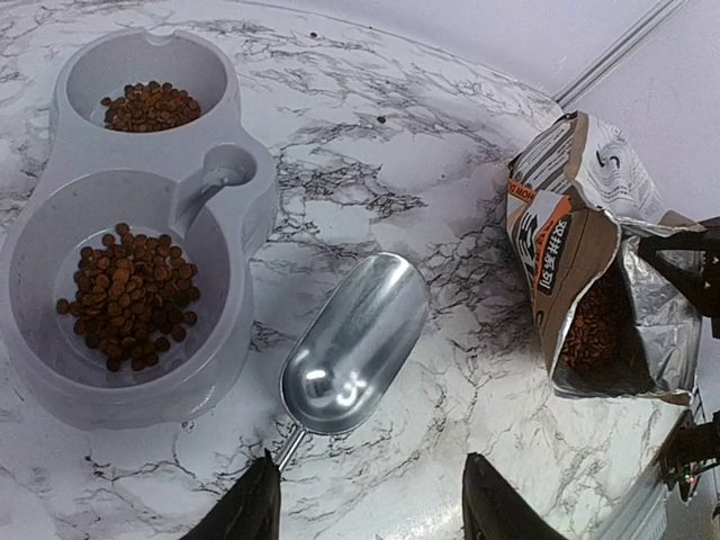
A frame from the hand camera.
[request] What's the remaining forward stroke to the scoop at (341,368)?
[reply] 4.3 in
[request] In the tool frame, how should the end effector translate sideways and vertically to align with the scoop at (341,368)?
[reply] Left: 0.6 in / down: 1.9 in
